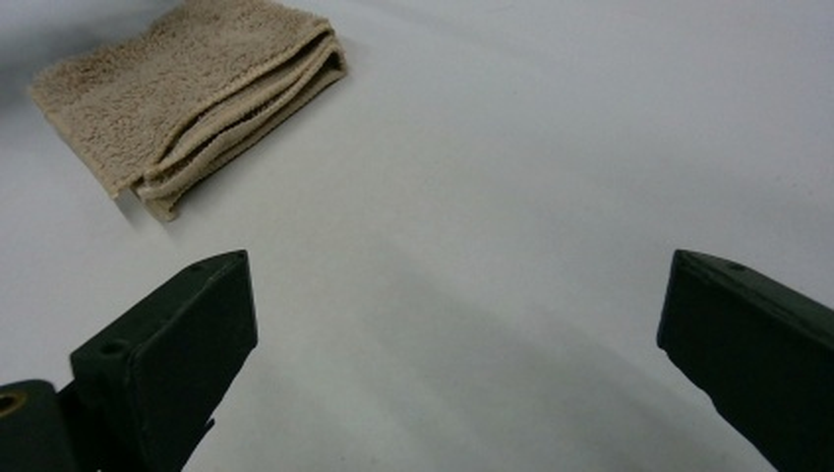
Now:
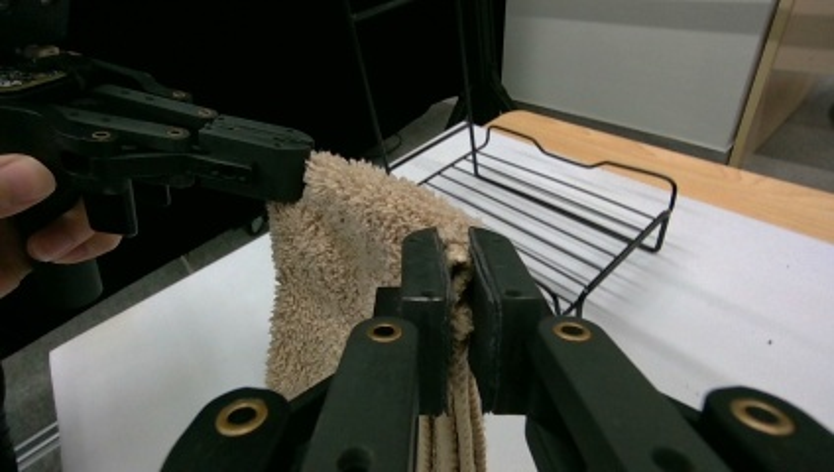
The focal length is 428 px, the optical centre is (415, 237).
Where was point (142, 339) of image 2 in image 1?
out of view
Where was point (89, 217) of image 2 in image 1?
out of view
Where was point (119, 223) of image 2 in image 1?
out of view
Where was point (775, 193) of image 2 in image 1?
out of view
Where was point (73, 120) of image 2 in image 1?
out of view
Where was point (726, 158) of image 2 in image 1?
out of view
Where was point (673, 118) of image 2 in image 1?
out of view
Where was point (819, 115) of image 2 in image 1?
out of view
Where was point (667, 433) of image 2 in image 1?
on the gripper
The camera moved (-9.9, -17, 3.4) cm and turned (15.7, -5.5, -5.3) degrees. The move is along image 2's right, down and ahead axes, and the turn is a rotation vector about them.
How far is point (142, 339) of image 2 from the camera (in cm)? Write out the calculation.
Match in image 1: out of view, so can't triangulate
Depth by eye ~ 36.5 cm
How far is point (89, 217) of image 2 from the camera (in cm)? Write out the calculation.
Match in image 1: out of view, so can't triangulate
Depth by eye ~ 16.5 cm
